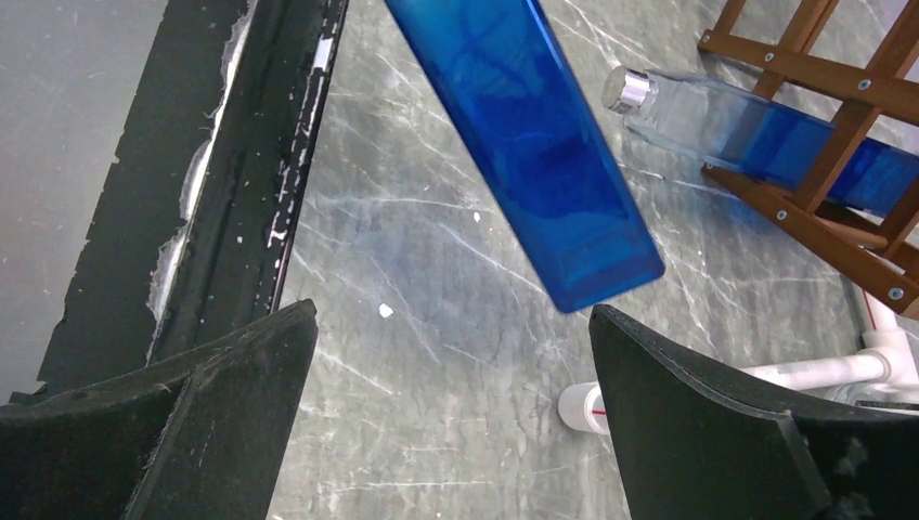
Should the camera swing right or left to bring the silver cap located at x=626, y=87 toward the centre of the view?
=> Right.
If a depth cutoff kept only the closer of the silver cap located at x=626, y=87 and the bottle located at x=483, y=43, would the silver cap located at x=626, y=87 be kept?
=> No.
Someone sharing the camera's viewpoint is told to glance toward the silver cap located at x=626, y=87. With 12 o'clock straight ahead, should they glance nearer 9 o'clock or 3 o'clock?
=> 3 o'clock.
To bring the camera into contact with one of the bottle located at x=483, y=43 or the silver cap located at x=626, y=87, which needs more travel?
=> The silver cap.
